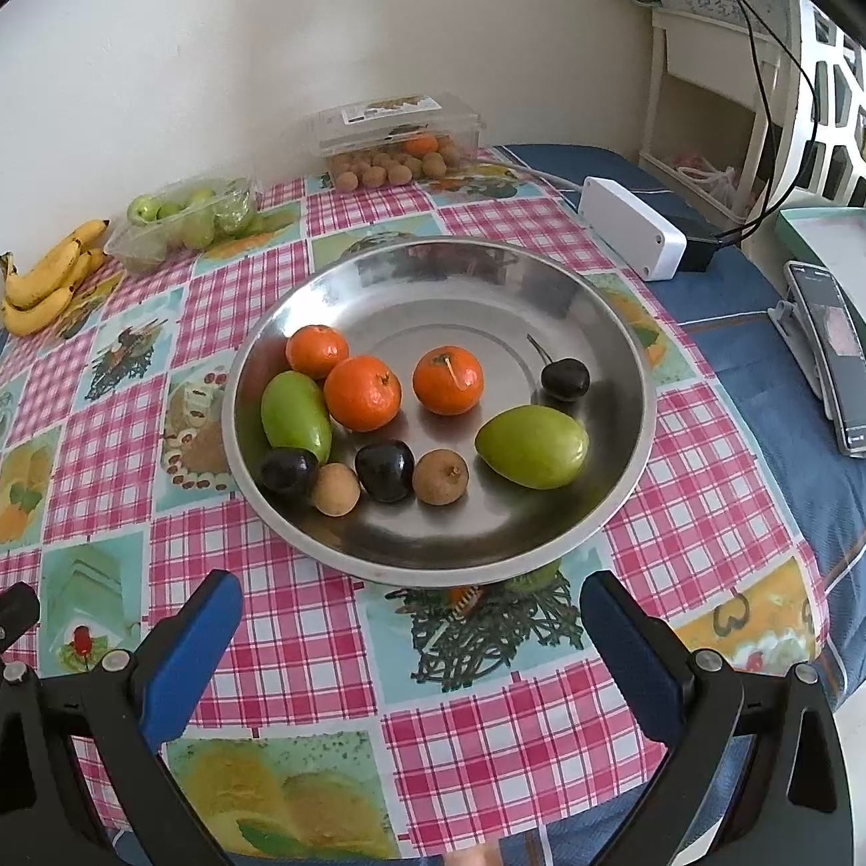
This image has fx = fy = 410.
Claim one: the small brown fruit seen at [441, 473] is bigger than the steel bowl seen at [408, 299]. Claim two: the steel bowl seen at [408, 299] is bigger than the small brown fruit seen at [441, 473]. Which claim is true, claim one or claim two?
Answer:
claim two
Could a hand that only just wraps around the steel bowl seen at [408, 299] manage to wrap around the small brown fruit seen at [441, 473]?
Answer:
yes
